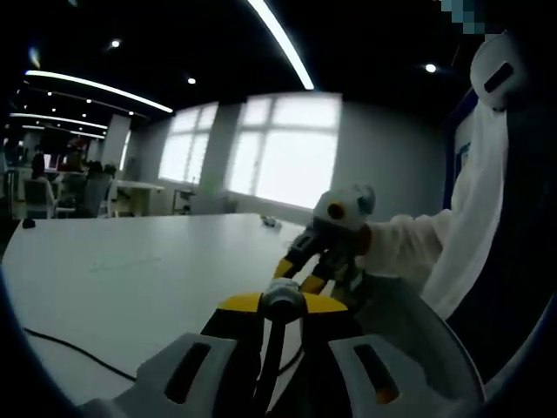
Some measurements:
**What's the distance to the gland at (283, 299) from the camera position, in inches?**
3.5

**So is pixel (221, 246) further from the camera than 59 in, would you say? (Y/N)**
N

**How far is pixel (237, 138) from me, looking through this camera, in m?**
2.896

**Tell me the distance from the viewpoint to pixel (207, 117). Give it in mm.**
3121

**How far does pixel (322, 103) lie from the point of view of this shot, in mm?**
2343

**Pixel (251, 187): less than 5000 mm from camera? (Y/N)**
Y

